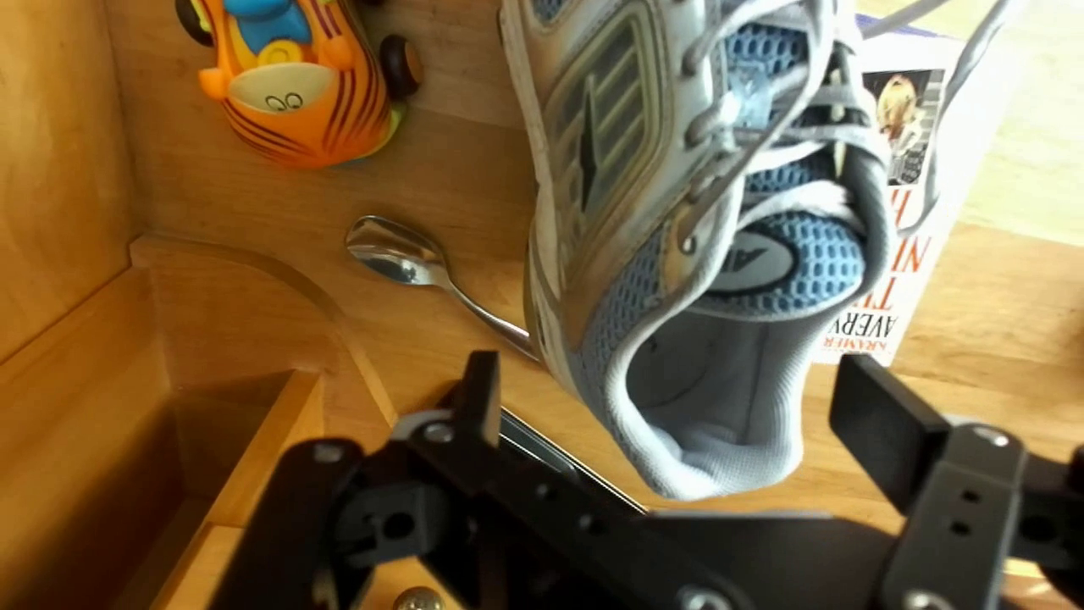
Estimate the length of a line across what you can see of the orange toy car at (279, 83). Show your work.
Actual size ≈ 10.0 cm
Endpoints: (200, 83), (419, 83)
Size in pixels = 419 − 200 = 219 px
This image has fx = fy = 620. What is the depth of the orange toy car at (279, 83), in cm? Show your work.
Distance from the camera = focal length × actual size ÷ size in pixels = 620 × 10.0 ÷ 219 = 28.3 cm
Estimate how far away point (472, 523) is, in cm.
9.8
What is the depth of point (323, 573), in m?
0.083
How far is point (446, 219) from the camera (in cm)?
37.5
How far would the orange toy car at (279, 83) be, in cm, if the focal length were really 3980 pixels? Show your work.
Distance from the camera = focal length × actual size ÷ size in pixels = 3980 × 10.0 ÷ 219 = 181.7 cm
